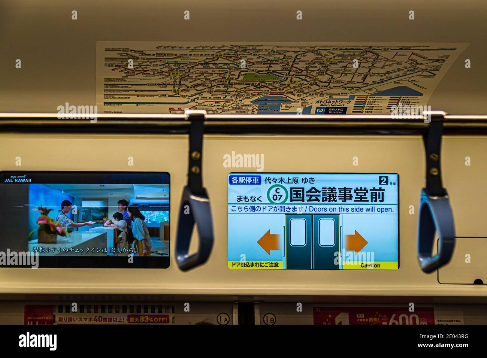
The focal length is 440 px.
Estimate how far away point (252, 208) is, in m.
0.998
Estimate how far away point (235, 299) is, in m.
0.988
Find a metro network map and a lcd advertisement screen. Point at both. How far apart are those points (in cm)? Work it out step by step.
Metro network map: pixel (269, 76), depth ≈ 89.7 cm
Lcd advertisement screen: pixel (313, 221), depth ≈ 99.5 cm
Offset across the image ≈ 32.4 cm
Depth offset = 99.5 − 89.7 = 9.8 cm
Distance = √(offset across the image² + depth offset²) = √(32.4² + 9.8²) = 33.8 cm
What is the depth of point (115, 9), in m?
0.826
